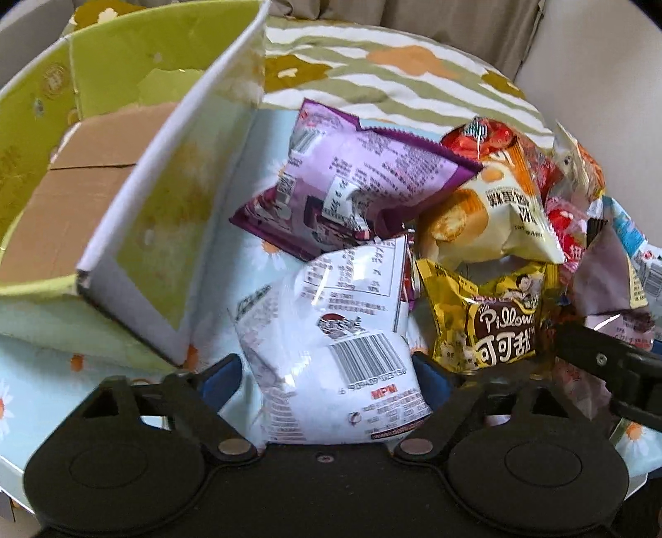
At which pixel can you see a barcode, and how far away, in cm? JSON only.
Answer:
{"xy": [370, 361], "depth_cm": 11.6}

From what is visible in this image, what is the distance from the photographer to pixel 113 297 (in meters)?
0.081

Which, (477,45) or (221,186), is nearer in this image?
(221,186)

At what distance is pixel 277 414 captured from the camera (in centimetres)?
10.9

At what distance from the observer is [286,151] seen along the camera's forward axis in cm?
26.0

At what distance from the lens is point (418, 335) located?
19.5cm

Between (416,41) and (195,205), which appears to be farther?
(416,41)

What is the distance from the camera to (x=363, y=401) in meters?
0.107

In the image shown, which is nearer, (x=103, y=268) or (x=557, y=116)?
(x=103, y=268)

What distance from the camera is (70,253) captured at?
18.7 cm

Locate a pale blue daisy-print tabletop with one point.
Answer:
(37, 397)

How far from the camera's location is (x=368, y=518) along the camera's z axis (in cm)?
4.1

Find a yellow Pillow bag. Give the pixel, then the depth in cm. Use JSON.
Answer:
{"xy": [488, 314], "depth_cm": 15.4}

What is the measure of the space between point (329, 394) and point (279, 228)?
0.121m

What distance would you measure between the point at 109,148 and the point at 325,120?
0.236 metres

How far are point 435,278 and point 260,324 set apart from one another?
0.104 meters

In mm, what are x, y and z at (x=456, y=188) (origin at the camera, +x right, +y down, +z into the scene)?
(78, -59, 166)

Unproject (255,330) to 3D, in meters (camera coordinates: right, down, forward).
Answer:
(-0.030, 0.018, 0.127)

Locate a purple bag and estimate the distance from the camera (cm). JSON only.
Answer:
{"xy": [352, 186], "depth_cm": 14.7}

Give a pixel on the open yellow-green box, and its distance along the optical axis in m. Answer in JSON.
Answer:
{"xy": [137, 231], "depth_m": 0.085}

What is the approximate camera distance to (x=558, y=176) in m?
0.222

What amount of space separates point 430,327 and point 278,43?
0.991m
